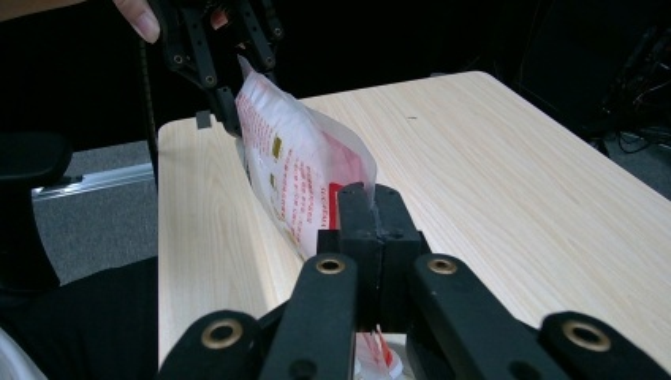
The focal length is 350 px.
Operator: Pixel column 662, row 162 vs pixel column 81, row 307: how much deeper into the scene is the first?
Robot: Estimated 42 inches.
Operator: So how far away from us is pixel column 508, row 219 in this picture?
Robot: The depth is 16 inches.
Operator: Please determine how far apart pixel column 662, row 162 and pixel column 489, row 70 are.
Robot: About 33 inches, straight-line.
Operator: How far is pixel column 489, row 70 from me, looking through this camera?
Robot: 57 inches or so.
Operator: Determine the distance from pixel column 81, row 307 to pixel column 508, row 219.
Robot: Looks like 20 inches.
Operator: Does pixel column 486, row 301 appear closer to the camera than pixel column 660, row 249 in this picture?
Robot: yep
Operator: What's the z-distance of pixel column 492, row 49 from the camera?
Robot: It's 55 inches away.
